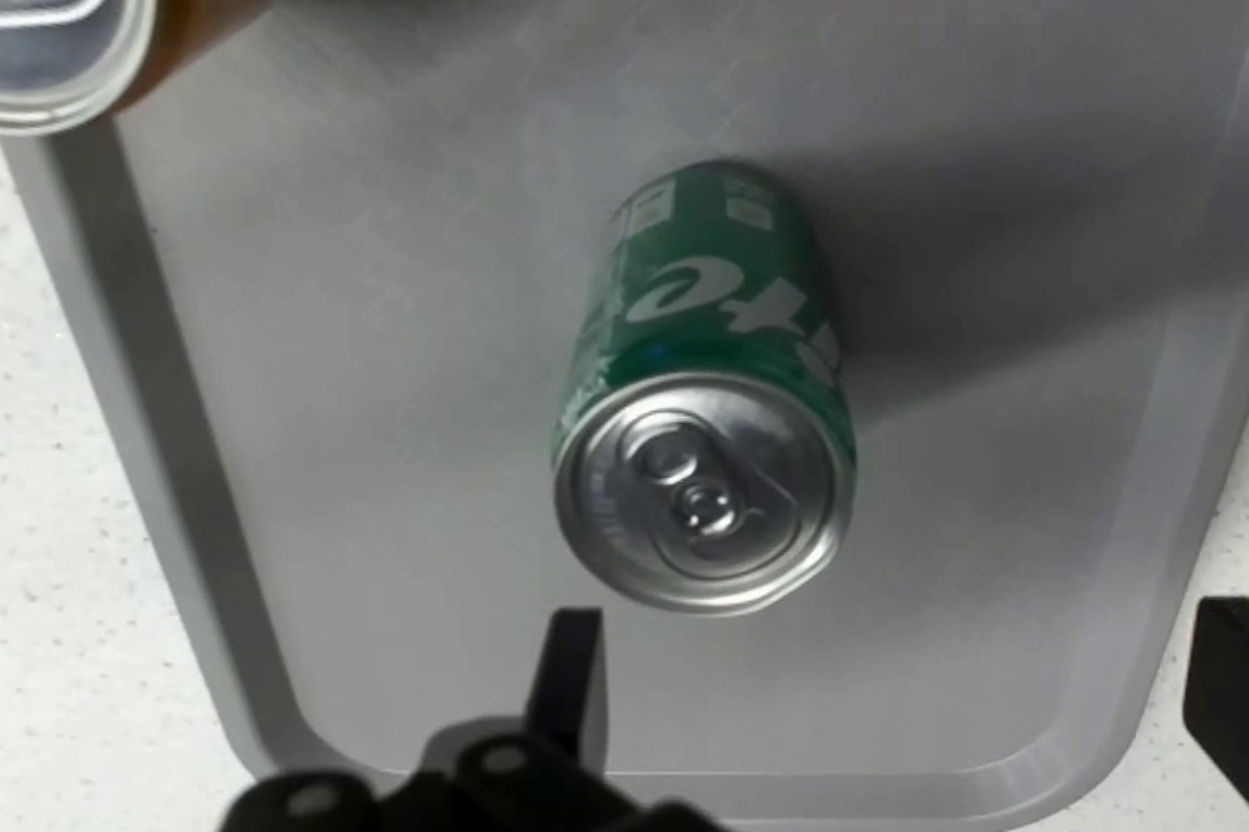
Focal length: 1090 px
Determine whether the sprite can at [721, 328] is wider than 0.1 m. Yes or no?
Answer: No.
Work out how far the fanta can at [29, 60] is from the camera's viewpoint. In m, please.
Answer: 0.152 m.
Distance of the sprite can at [721, 328] from the lens (m)?
Answer: 0.191 m.
